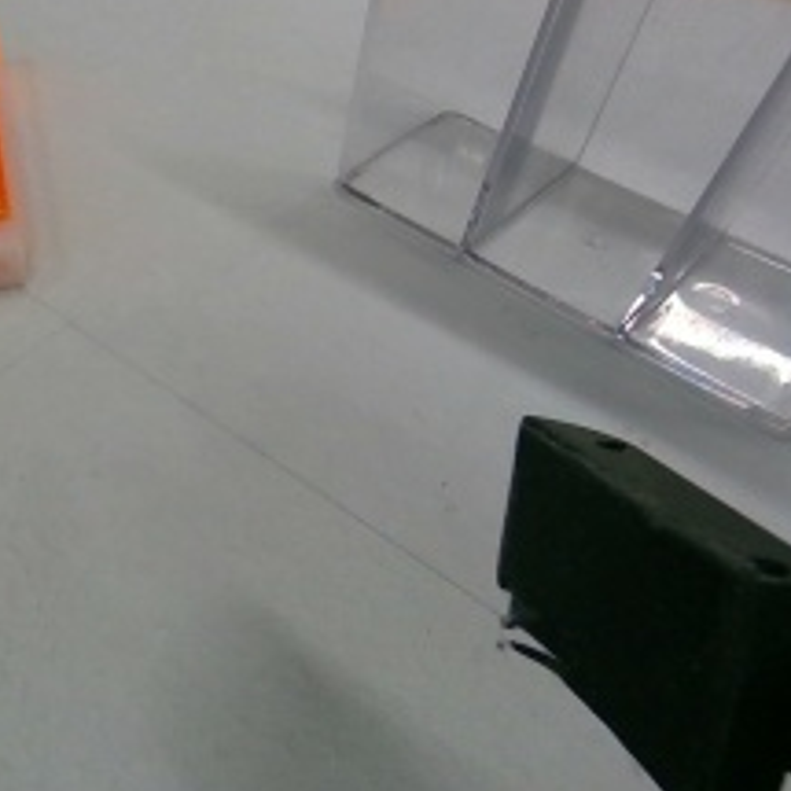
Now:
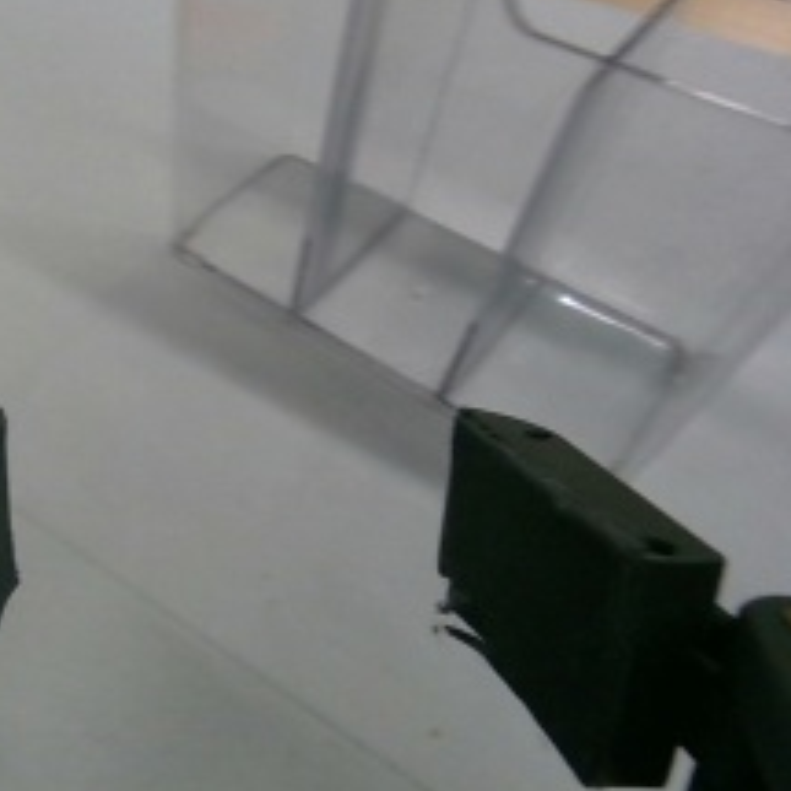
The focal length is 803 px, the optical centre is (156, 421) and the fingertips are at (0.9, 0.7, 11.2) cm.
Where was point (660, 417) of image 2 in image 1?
out of view
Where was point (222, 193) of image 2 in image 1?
[385, 142]
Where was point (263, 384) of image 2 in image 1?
[434, 311]
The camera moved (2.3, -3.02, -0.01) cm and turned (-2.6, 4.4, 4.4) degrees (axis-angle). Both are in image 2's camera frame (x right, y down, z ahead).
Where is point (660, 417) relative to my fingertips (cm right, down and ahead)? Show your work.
Match in image 1: out of view, so can't triangulate
Depth by eye ≈ 18.8 cm
Right of the camera = (x - centre x) * depth / focal length = (660 - 156) * 18.8 / 803 = 11.8 cm
Down from the camera = (y - centre y) * depth / focal length = (417 - 421) * 18.8 / 803 = -0.1 cm
From the fingertips = (right, down, depth) - fingertips = (11.8, -0.1, 18.8) - (0.9, 0.7, 11.2) = (10.9, -0.8, 7.6) cm
Would closing now pinch that exact spot? no
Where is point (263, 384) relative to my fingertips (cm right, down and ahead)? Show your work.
Match in image 1: (434, 311)
Lens distortion: small
Without the rotation = (434, 311) rotated by (2.6, -4.4, -4.4) degrees = (358, 258)
Shift in y = 258 - 384 = -126 px
Pixels from centre = 258 - 421 = -163 px
Depth = (focal length * move down - pixels from centre * move ahead) / shift = (803 * (-3.02) - (-163) * (-0.01)) / (-126) = (-2425.06 - 1.63) / (-126) = -2426.69 / (-126) = 19.3 cm
Right of the camera = (x - centre x) * depth / focal length = (263 - 156) * 19.3 / 803 = 2.6 cm
Down from the camera = (y - centre y) * depth / focal length = (384 - 421) * 19.3 / 803 = -0.9 cm
From the fingertips = (right, down, depth) - fingertips = (2.6, -0.9, 19.3) - (0.9, 0.7, 11.2) = (1.7, -1.6, 8.1) cm
Would closing now pinch that exact spot? no
